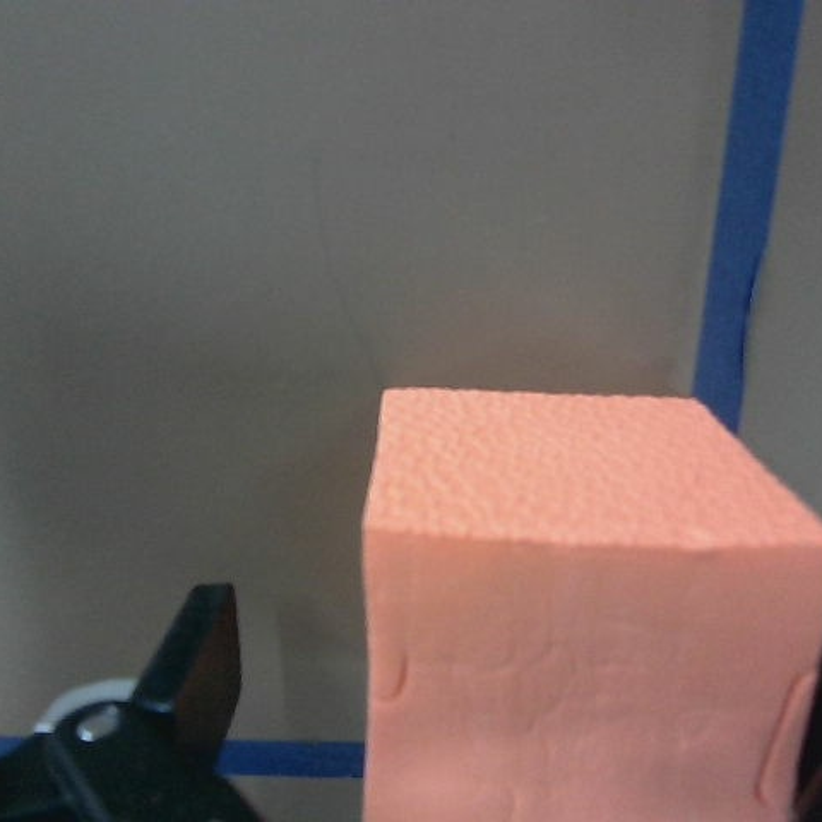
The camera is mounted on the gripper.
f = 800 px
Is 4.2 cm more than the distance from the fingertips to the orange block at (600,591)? No.
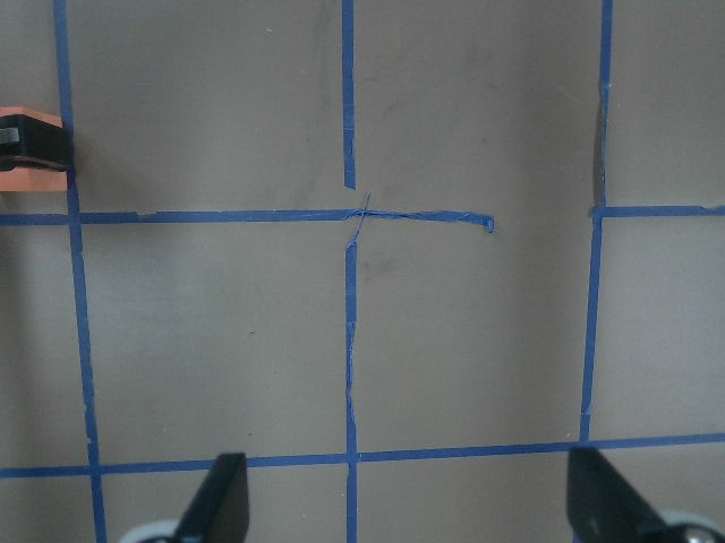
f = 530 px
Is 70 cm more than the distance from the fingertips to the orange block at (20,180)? Yes.
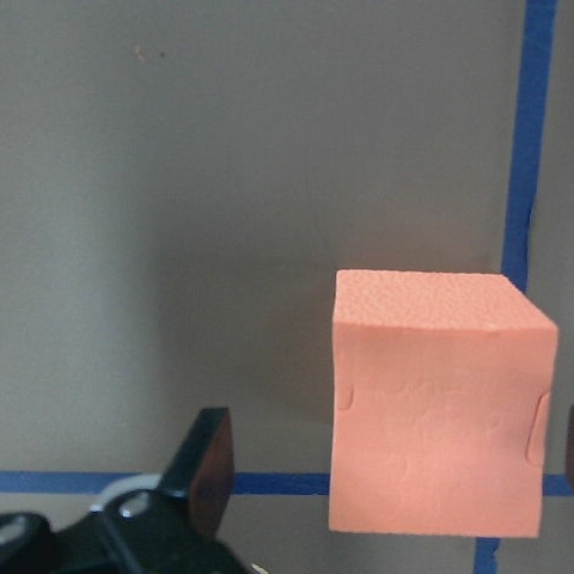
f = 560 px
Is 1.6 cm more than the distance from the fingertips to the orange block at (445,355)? No.
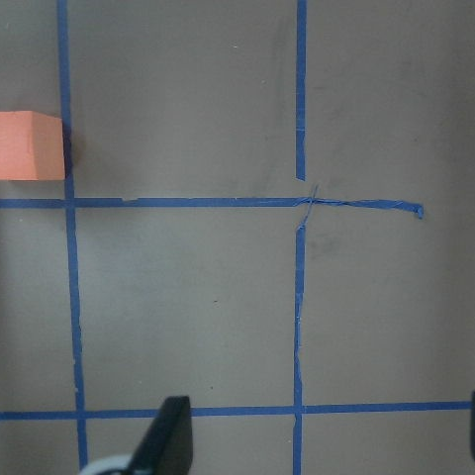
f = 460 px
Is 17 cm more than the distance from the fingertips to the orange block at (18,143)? No.
